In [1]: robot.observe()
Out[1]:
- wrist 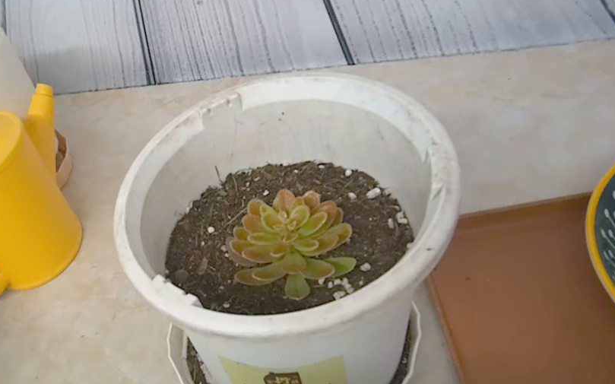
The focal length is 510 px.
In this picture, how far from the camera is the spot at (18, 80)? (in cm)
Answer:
Somewhere near 45.5 centimeters.
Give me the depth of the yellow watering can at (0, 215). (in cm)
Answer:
The camera is 34.4 centimeters from the yellow watering can at (0, 215).
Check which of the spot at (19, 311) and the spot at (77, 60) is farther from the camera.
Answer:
I think the spot at (77, 60).
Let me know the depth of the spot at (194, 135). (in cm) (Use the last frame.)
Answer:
I'd say 30.2 centimeters.
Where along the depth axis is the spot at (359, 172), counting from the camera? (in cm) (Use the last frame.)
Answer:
Depth: 32.3 centimeters.
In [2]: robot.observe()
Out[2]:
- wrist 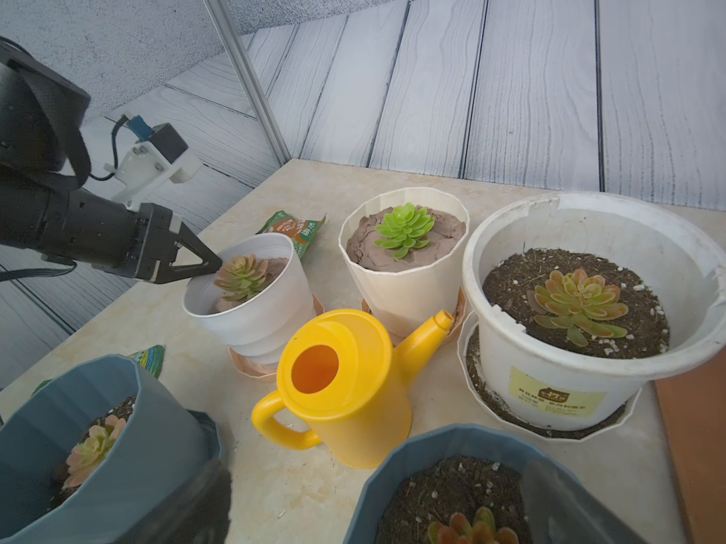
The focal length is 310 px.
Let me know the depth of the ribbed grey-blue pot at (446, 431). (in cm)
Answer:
That's 17.7 centimeters.
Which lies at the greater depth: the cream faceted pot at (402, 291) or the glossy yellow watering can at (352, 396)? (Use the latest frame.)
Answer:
Farther: the cream faceted pot
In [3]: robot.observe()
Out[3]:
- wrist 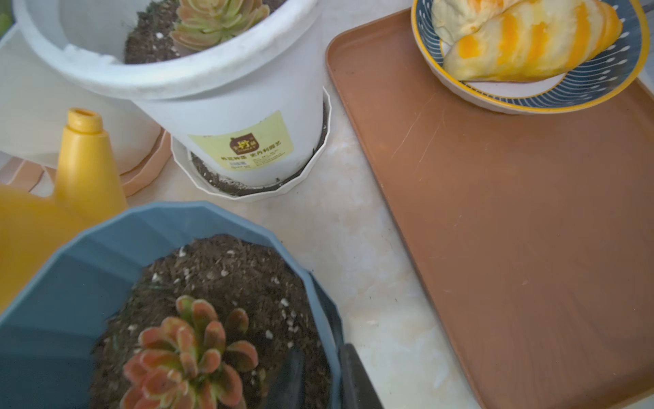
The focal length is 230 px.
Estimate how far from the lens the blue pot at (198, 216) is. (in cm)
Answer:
10.9 centimeters from the camera.
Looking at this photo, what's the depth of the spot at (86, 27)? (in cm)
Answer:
Approximately 13.3 centimeters.
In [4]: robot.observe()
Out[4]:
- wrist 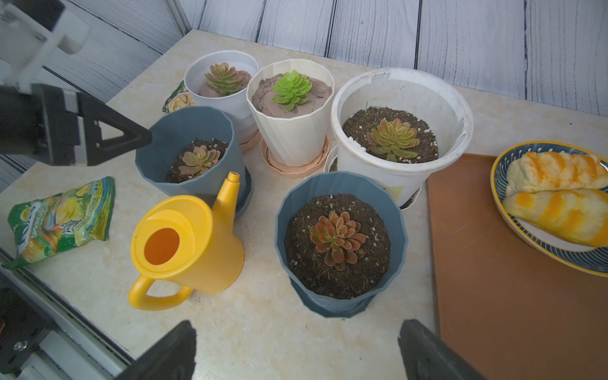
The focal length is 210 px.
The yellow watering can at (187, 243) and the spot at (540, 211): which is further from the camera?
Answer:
Probably the spot at (540, 211).
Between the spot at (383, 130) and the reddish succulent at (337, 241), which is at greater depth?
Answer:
The spot at (383, 130) is the farther one.
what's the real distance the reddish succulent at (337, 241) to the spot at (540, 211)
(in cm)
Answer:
Estimated: 28.9 centimeters.
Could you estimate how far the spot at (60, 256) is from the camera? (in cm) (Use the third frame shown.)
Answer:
Around 9.2 centimeters.
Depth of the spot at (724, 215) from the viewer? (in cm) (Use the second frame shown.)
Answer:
Maybe 37.3 centimeters.
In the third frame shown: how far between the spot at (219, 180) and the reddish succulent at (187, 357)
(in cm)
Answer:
16.0 centimeters or so.
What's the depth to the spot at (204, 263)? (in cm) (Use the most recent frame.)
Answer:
24.0 centimeters from the camera.
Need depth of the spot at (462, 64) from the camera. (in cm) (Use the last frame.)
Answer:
The spot at (462, 64) sits about 46.9 centimeters away.
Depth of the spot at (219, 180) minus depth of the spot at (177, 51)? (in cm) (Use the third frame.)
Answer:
About 7.5 centimeters further away.
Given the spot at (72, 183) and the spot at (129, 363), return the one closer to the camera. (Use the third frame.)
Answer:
The spot at (129, 363) is the nearer one.
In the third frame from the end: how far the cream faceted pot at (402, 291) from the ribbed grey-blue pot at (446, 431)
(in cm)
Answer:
About 13.1 centimeters apart.
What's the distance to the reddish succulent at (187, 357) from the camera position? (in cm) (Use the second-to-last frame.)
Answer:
10.0 centimeters, roughly.
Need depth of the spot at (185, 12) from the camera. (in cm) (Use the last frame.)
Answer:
About 67.9 centimeters.
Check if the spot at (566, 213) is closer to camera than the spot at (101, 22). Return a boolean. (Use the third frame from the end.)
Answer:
true
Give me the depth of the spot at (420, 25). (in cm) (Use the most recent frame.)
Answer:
45.5 centimeters from the camera.
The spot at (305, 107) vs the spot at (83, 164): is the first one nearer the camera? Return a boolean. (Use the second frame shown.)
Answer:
false
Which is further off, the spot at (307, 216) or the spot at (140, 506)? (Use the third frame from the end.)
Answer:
the spot at (307, 216)
